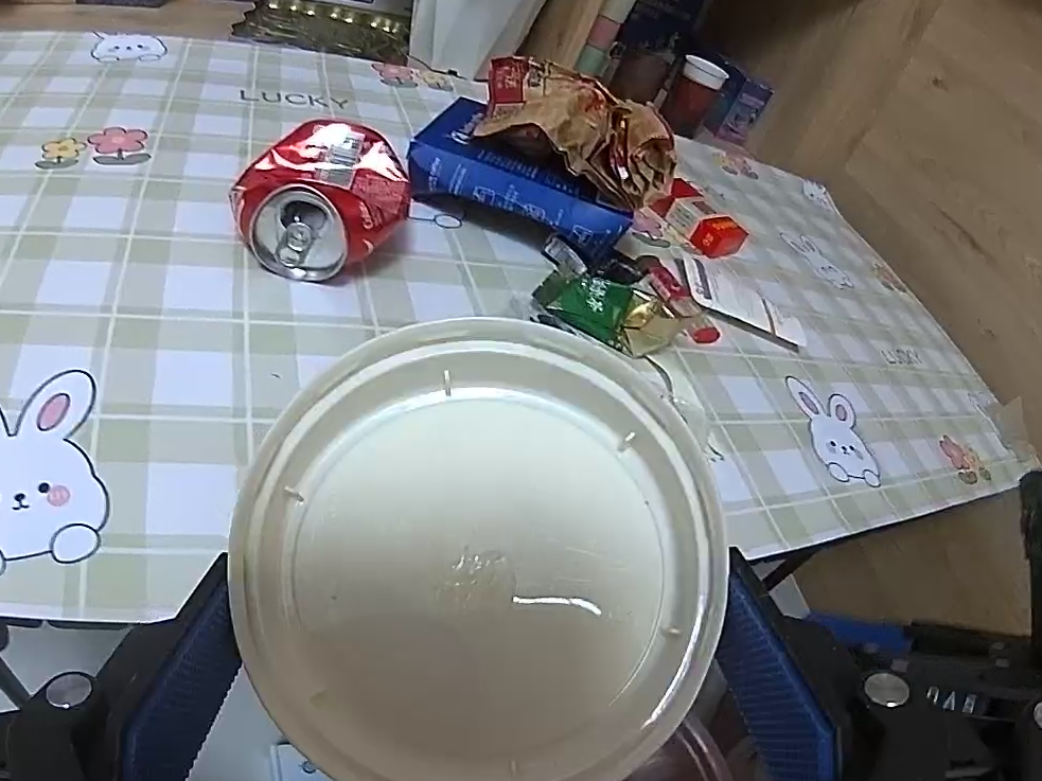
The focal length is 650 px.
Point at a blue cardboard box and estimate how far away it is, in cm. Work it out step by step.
Position in the image: (446, 165)
Opposite edges: (423, 130), (597, 260)
Apparent span = √((597 - 423)² + (260 - 130)²) = 217 px
Real span ≈ 14.4 cm
Depth = focal length × real span / apparent span = 650 × 14.4 / 217 = 43.1 cm
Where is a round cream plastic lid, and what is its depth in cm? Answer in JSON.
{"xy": [476, 563], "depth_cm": 11.8}
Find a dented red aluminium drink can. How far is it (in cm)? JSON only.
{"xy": [322, 199], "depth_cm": 30.1}
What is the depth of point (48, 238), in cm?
29.1
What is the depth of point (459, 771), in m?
0.10
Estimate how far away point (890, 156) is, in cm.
81.7
